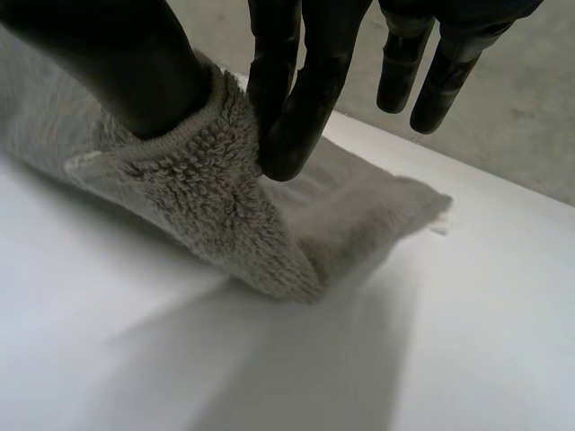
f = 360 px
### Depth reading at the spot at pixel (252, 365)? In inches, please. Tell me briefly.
8.3 inches from the camera.

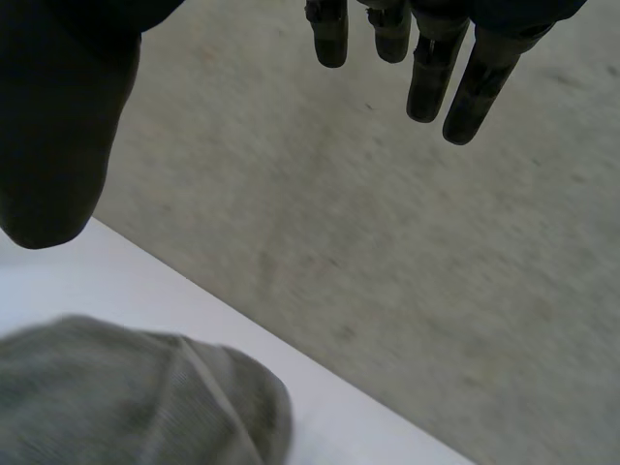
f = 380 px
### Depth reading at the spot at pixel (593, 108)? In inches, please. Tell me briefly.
20.9 inches from the camera.

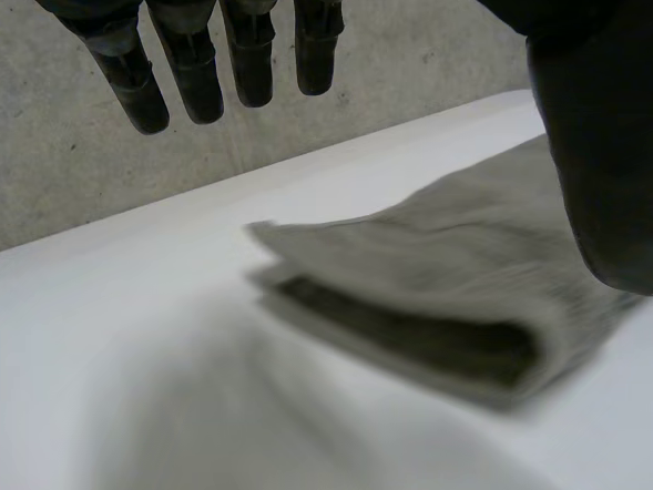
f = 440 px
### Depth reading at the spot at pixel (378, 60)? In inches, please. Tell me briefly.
30.4 inches from the camera.

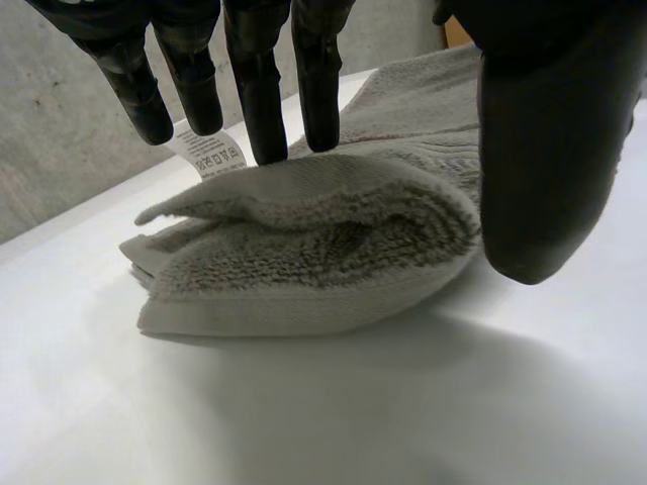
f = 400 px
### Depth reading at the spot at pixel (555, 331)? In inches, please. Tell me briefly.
6.2 inches from the camera.

